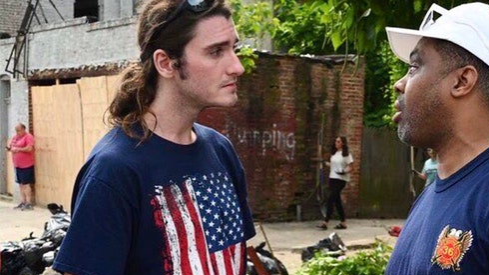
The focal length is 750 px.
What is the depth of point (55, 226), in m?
7.484
